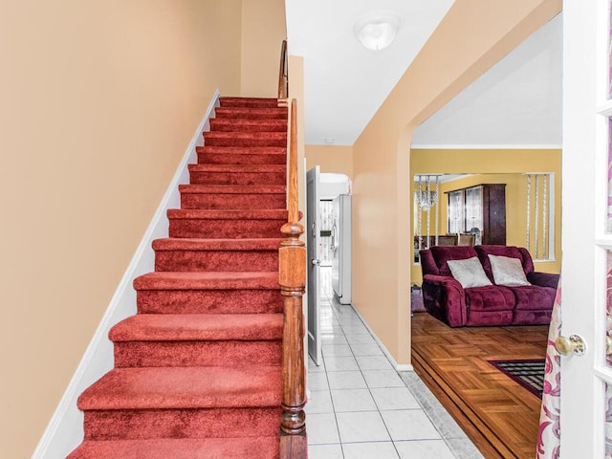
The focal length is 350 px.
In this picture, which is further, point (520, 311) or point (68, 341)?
point (520, 311)

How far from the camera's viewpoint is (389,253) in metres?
3.60

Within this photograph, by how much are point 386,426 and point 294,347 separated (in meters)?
1.52

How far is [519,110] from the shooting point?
4082mm

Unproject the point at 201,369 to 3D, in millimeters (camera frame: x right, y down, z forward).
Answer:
(-504, 674, 1699)

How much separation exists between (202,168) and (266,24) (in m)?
4.05

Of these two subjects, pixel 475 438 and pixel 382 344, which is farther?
pixel 382 344

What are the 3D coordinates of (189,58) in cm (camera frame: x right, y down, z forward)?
(-104, -153, 316)

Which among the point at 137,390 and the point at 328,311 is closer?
the point at 137,390

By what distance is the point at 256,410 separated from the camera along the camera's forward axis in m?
1.48

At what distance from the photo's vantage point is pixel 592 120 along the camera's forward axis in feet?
2.84

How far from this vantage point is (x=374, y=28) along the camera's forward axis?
7.64 feet

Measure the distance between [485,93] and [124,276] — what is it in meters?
3.62

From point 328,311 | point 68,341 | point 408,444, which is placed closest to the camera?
point 68,341

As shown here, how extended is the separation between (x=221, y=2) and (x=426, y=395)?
5.01 meters

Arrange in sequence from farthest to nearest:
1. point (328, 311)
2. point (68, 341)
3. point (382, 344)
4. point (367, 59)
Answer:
point (328, 311), point (382, 344), point (367, 59), point (68, 341)

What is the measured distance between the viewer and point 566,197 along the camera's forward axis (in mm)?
961

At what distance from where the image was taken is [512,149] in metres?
5.85

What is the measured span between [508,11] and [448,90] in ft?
2.33

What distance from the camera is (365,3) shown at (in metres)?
2.21

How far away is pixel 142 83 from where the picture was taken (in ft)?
7.13

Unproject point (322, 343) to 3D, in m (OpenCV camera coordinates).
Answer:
(0.19, 1.32, 4.07)

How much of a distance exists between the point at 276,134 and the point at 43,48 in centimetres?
247
